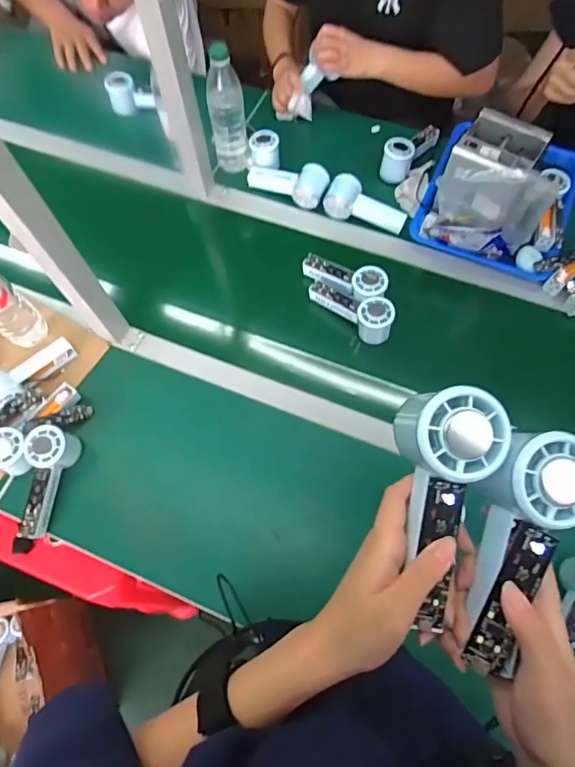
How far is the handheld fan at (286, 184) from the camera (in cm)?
83.8
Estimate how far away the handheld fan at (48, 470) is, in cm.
63.9
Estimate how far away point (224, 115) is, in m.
0.778
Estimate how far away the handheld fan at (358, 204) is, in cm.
81.6
